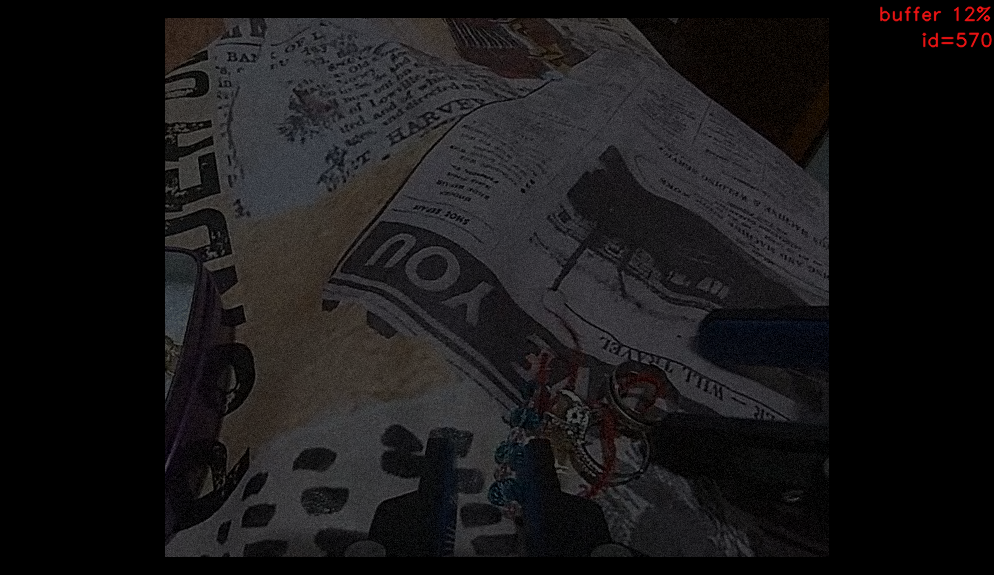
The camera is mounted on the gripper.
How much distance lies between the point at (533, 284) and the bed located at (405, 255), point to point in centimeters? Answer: 4.1 cm
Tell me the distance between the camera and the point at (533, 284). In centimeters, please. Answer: 16.4 cm
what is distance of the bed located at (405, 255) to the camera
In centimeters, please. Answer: 15.5 cm
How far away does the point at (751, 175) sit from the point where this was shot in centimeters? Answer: 27.2 cm
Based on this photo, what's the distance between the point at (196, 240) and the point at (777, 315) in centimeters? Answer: 20.8 cm
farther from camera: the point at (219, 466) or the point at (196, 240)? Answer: The point at (196, 240)
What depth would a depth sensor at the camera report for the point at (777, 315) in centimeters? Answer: 13.2 cm
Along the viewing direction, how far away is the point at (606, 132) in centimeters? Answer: 24.8 cm
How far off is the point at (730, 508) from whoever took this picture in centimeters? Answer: 11.8 cm
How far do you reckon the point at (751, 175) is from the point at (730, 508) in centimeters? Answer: 21.5 cm
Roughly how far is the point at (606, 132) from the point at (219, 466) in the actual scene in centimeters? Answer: 22.1 cm
